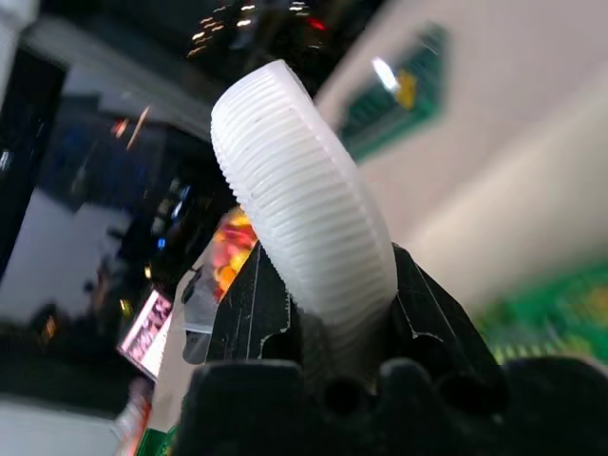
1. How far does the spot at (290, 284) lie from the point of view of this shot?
2.5 inches.
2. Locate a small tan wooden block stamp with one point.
Not found.
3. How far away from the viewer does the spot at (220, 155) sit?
2.6 inches.
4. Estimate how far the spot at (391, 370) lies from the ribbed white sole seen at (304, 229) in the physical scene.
1.1 inches.
